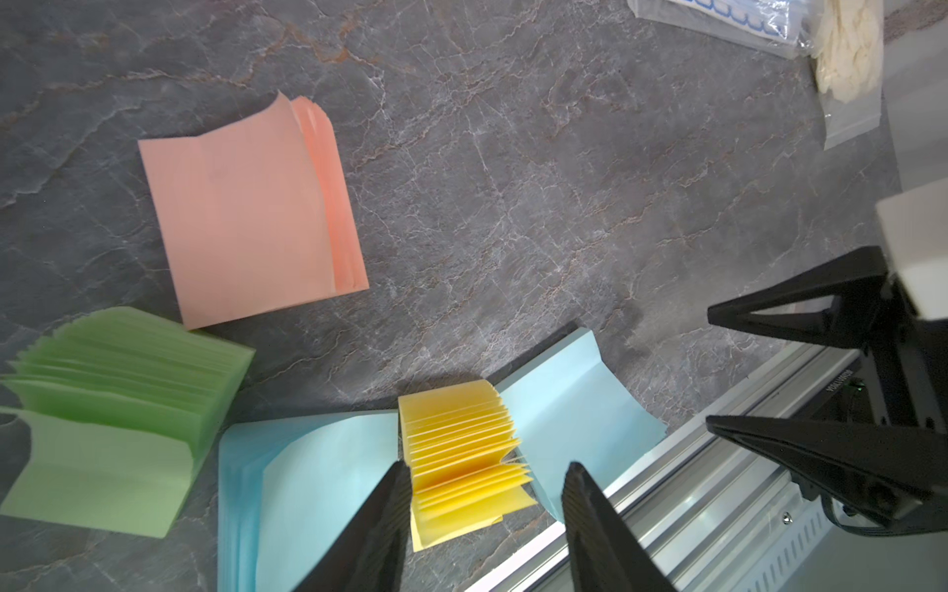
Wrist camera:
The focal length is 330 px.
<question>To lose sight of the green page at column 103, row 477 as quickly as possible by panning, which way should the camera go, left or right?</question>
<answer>right</answer>
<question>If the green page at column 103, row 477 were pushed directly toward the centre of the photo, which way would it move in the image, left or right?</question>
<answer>right</answer>
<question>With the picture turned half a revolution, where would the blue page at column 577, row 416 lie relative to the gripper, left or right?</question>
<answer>left</answer>
